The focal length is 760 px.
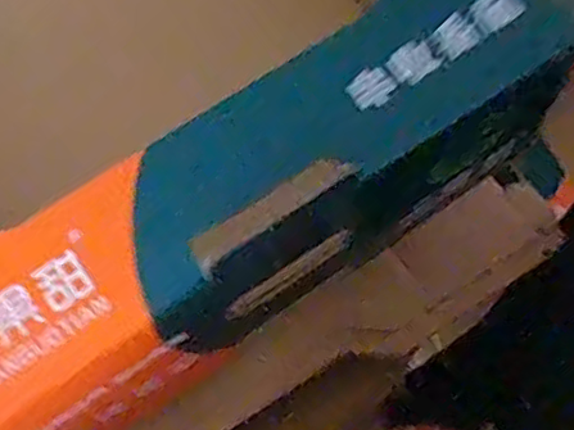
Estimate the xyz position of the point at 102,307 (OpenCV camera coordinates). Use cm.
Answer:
(-7.0, 3.5, 27.9)

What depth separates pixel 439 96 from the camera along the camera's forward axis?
1.041ft

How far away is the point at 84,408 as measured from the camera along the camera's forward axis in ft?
0.977

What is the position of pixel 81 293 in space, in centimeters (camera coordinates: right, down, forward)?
(-7.8, 3.0, 28.0)

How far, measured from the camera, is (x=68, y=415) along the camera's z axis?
0.295 m

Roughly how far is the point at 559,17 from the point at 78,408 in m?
0.249

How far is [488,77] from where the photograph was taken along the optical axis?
31.7cm

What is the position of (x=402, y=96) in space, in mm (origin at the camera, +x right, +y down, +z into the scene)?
(46, -46, 317)

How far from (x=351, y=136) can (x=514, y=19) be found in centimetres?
7.9

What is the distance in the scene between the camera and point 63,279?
0.281 meters

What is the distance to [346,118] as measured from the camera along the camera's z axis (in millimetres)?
312

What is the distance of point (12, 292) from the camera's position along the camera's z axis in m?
0.279

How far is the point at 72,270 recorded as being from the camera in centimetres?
28.3

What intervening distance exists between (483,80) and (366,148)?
0.053 m

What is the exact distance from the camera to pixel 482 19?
322mm
